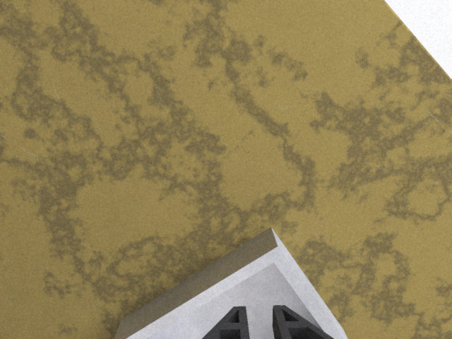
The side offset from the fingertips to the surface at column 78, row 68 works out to four inches left.
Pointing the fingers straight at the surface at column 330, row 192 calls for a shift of two inches right and zero inches up.
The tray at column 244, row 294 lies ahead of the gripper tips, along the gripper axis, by four inches.
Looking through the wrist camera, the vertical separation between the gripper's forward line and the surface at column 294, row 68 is three inches up.
